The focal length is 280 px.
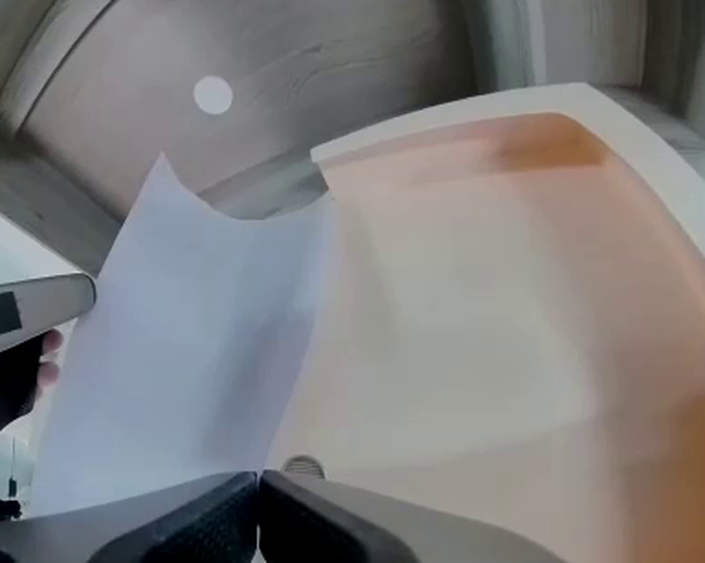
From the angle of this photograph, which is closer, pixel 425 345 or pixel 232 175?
pixel 425 345

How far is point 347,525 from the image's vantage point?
58mm

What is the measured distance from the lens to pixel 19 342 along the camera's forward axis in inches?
2.58

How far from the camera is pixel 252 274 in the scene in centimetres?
23.5

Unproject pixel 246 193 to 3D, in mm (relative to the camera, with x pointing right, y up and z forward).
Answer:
(-126, 116, 332)

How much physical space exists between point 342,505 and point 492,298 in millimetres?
143

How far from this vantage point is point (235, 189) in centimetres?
35.0

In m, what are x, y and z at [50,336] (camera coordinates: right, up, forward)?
(-0.173, -0.024, 0.097)

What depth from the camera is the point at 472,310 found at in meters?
0.169

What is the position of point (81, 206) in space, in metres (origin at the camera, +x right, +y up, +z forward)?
(-0.439, 0.158, 0.327)

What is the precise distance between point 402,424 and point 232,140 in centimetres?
38.3

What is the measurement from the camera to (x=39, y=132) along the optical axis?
0.769 feet

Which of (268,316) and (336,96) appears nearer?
(268,316)

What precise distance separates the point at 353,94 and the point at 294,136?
0.294 ft

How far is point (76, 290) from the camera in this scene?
0.329 ft

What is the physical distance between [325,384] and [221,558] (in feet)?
0.372

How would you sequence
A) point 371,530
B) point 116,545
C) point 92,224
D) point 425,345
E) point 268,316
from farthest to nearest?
point 92,224
point 268,316
point 425,345
point 371,530
point 116,545

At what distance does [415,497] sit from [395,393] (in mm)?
56

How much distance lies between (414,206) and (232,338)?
179mm

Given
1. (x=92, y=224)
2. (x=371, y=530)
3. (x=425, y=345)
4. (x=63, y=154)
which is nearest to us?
(x=371, y=530)

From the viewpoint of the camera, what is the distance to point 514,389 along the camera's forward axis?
136 mm

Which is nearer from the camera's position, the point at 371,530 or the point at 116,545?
the point at 116,545

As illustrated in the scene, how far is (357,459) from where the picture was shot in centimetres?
13.3
